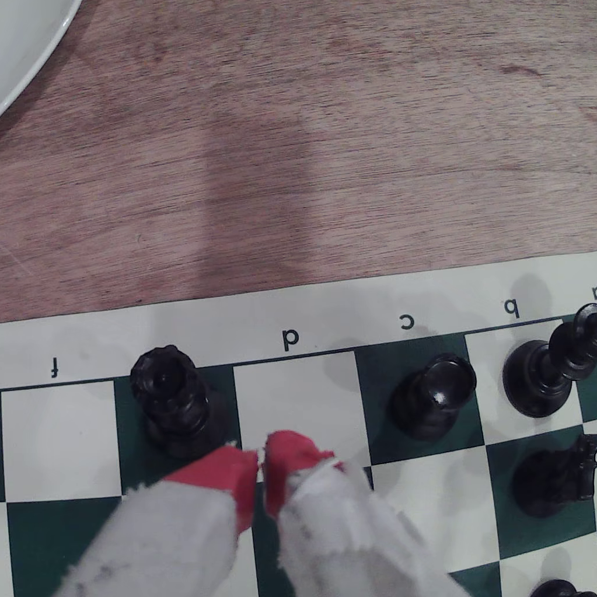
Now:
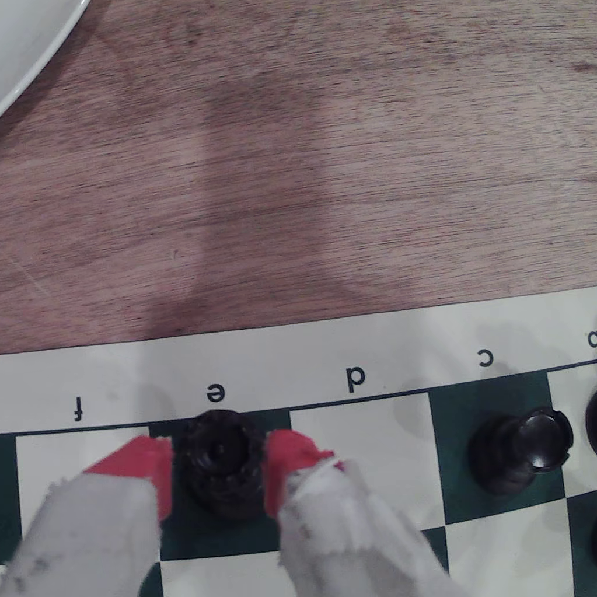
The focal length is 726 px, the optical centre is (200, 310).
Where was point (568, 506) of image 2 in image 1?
[487, 453]
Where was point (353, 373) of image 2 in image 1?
[288, 335]
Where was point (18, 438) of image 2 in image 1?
[3, 393]
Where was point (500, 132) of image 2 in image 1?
[426, 129]
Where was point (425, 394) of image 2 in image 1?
[351, 352]
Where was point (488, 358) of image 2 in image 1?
[409, 321]
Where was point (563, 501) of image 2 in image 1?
[482, 448]
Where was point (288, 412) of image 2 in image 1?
[231, 367]
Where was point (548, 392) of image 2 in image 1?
[466, 351]
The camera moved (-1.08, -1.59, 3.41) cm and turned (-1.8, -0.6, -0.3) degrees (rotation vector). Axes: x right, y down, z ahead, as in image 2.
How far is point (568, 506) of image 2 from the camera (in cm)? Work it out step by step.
Same point in image 1: (487, 453)
Lens distortion: too large to triangulate
Estimated depth ≈ 16.6 cm
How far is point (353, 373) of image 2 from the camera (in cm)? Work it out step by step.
Same point in image 1: (288, 335)
Lens distortion: small
With the camera's turn undone = (288, 335) rotated by (1.8, 0.6, 0.3) degrees = (296, 313)
Shift in y = 313 - 373 = -60 px
Pixels from centre = 313 - 310 = 3 px
Depth = (focal length · move down - pixels from centre · move ahead) / shift = (726 · (-1.59) - 3 · 3.41) / (-60) = (-1154.34 - 10.23) / (-60) = -1164.57 / (-60) = 19.4 cm
